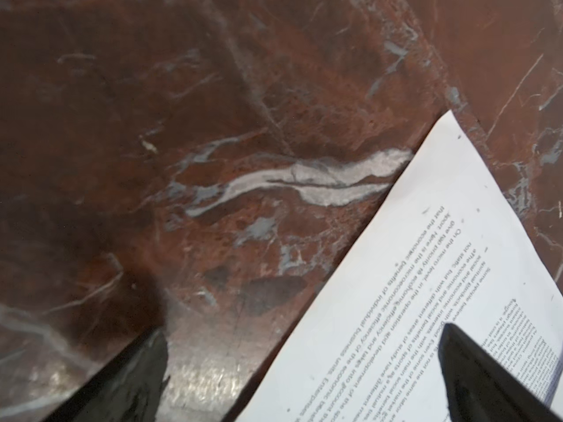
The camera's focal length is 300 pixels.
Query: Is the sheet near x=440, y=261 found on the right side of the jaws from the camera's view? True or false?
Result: true
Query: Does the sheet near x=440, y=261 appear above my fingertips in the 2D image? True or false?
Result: true
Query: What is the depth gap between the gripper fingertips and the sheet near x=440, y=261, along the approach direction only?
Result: 2.2 in
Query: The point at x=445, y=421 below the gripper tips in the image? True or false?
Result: true
